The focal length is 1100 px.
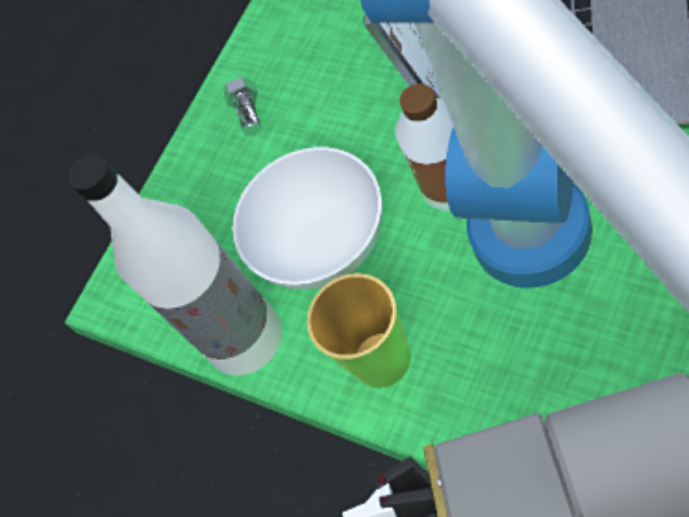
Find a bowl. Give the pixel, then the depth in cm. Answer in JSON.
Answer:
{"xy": [308, 217], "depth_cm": 106.4}

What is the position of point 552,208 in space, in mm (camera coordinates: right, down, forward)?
(163, -39, 854)

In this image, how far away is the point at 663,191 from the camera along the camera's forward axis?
1.878ft

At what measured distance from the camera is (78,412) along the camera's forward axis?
1833mm

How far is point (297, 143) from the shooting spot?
111.5cm

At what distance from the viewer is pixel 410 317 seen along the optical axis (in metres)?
0.988

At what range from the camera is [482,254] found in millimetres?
957

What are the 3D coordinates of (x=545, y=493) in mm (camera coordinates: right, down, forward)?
(102, 119, 555)

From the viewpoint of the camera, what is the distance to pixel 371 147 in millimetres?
1086

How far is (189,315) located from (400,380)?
19.7cm

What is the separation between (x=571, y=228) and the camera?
3.090 feet

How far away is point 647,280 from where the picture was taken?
93.7 cm
